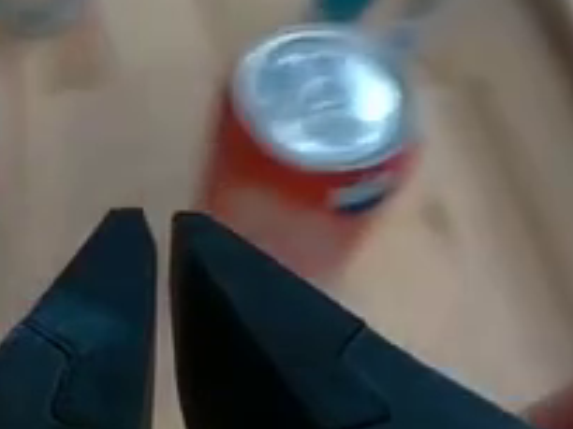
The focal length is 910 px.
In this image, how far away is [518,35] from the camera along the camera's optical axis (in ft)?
1.57

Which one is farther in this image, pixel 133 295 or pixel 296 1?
pixel 296 1

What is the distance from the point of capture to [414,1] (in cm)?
39.6

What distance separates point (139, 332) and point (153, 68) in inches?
14.37

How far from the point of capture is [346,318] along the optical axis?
8.1 cm

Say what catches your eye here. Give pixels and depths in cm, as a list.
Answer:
- red can [324, 138]: 28.2 cm

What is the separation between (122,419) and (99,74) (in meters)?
0.37

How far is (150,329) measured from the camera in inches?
3.03

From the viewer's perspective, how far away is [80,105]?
16.18 inches

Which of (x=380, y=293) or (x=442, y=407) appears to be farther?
(x=380, y=293)

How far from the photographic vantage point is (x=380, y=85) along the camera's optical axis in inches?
11.60

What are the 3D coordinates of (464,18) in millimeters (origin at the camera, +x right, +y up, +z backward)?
(87, 99, -476)

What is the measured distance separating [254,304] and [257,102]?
0.676 ft

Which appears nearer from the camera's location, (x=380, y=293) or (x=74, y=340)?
(x=74, y=340)

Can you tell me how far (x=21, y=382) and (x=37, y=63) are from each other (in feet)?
1.23

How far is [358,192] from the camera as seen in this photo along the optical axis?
0.940ft

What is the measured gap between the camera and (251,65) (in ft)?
0.95

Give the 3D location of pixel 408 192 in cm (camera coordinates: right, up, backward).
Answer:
(5.1, 1.1, -42.4)
